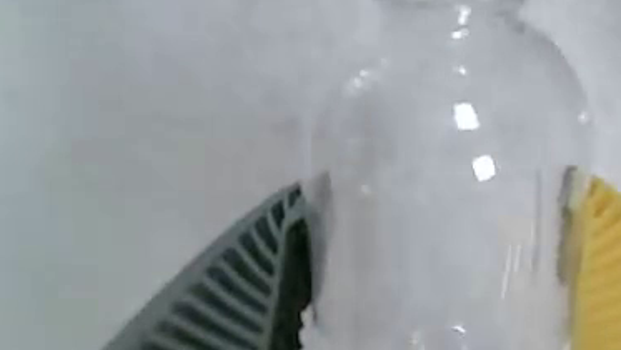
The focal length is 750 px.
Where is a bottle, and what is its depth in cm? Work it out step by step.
Pixel: (445, 144)
Opposite edges: (322, 192), (558, 192)
Apparent size = 558 - 322 = 236 px
Actual size ≈ 4.1 cm
Depth = focal length * actual size / apparent size = 750 * 4.1 / 236 = 13.0 cm
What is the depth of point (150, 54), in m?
0.219
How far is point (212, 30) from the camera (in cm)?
21.3
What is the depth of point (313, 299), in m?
0.136
